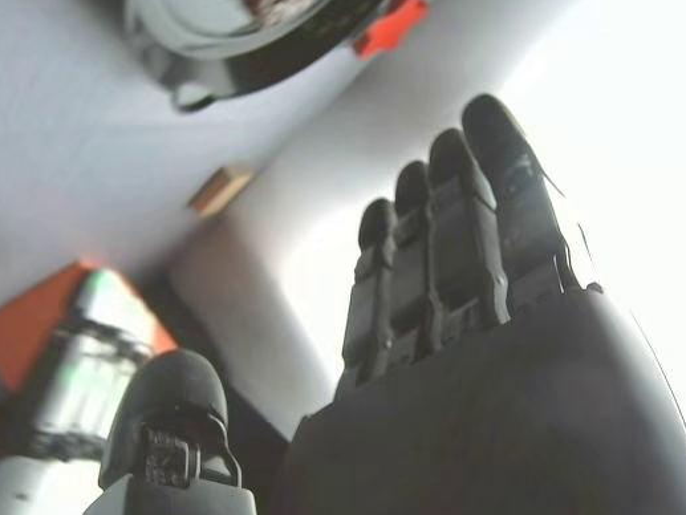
Q1. Need depth of the spot at pixel (1,304) from the camera. (Unit: cm) Digits only.
A1. 34.4

Q2. Need depth of the spot at pixel (276,202) from the camera. (Unit: cm) Digits only.
A2. 46.9

Q3. Need depth of the spot at pixel (611,129) from the camera. (Unit: cm) Digits only.
A3. 33.7

Q4. Need depth of the spot at pixel (100,36) from the camera. (Unit: cm) Digits only.
A4. 18.7

Q5. Need depth of the spot at pixel (49,23) from the camera. (Unit: cm) Digits only.
A5. 16.7

Q6. Need depth of the spot at pixel (348,76) from the camera. (Unit: cm) Digits only.
A6. 37.8

